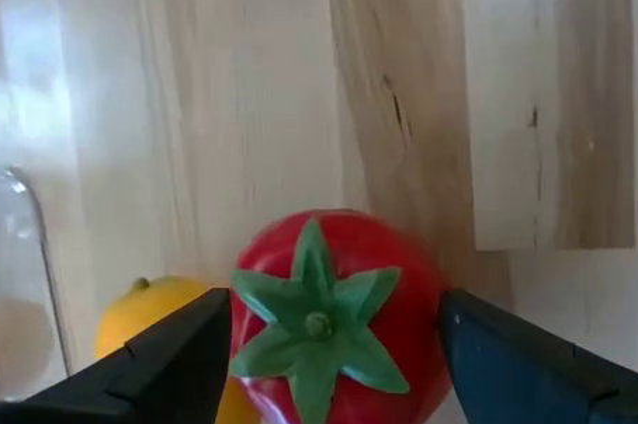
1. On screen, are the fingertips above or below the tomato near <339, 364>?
In the shot, the fingertips are above the tomato near <339, 364>.
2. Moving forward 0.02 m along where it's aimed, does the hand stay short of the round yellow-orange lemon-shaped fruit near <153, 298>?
Yes
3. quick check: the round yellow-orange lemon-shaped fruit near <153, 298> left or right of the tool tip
To line up with the round yellow-orange lemon-shaped fruit near <153, 298>, the gripper must shift left.
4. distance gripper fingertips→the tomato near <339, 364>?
The straight-line distance between the gripper tips and the tomato near <339, 364> is 1.3 cm.
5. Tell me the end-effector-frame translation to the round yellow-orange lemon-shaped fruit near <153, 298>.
The hand-frame displacement from the fingertips to the round yellow-orange lemon-shaped fruit near <153, 298> is 6.1 cm to the left, 2.0 cm down and 4.5 cm forward.
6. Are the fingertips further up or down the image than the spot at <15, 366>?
The fingertips are further up in the image.
